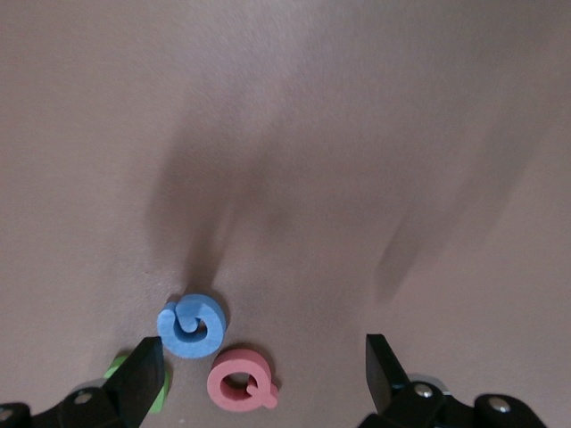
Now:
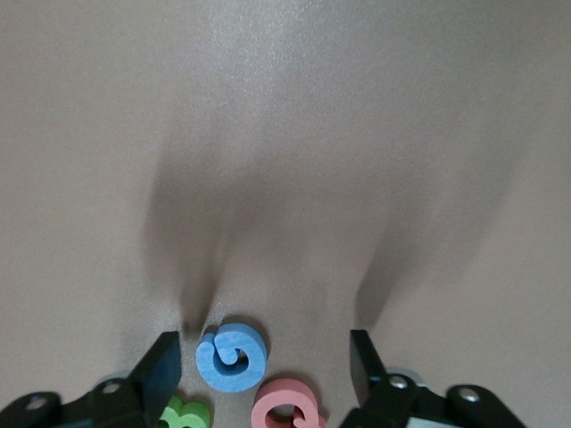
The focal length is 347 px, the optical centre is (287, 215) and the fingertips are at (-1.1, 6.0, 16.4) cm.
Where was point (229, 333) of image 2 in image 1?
[191, 302]
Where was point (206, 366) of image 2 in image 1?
[167, 332]
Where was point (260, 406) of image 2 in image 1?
[217, 372]
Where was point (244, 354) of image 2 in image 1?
[204, 323]
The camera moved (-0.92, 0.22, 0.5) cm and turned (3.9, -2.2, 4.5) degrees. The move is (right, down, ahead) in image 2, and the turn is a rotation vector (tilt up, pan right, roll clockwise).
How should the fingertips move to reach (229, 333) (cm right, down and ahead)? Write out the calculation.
Same point in image 1: (191, 302)
Lens distortion: small
Without the rotation = (191, 302) rotated by (-3.9, 2.2, -4.5) degrees = (211, 333)
Parallax in x = 211 - 229 = -18 px
Pixels from centre = 211 - 287 = -76 px
Depth = (focal length * move right - pixels from centre * move ahead) / parallax = (347 * (-0.92) - (-76) * 0.5) / (-18) = (-319.24 - (-38)) / (-18) = -281.24 / (-18) = 15.6 cm
Right of the camera = (x - centre x) * depth / focal length = (229 - 287) * 15.6 / 347 = -2.6 cm
Down from the camera = (y - centre y) * depth / focal length = (333 - 215) * 15.6 / 347 = 5.3 cm
From the fingertips = (right, down, depth) - fingertips = (-2.6, 5.3, 15.6) - (-1.1, 6.0, 16.4) = (-1.5, -0.7, -0.8) cm
Between the fingers? yes
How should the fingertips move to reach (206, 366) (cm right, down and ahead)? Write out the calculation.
Same point in image 1: (167, 332)
Lens distortion: small
Without the rotation = (167, 332) rotated by (-3.9, 2.2, -4.5) degrees = (189, 366)
Parallax in x = 189 - 206 = -17 px
Pixels from centre = 189 - 287 = -98 px
Depth = (focal length * move right - pixels from centre * move ahead) / parallax = (347 * (-0.92) - (-98) * 0.5) / (-17) = (-319.24 - (-49)) / (-17) = -270.24 / (-17) = 15.9 cm
Right of the camera = (x - centre x) * depth / focal length = (206 - 287) * 15.9 / 347 = -3.7 cm
Down from the camera = (y - centre y) * depth / focal length = (366 - 215) * 15.9 / 347 = 6.9 cm
From the fingertips = (right, down, depth) - fingertips = (-3.7, 6.9, 15.9) - (-1.1, 6.0, 16.4) = (-2.6, 0.9, -0.5) cm
Between the fingers? maybe
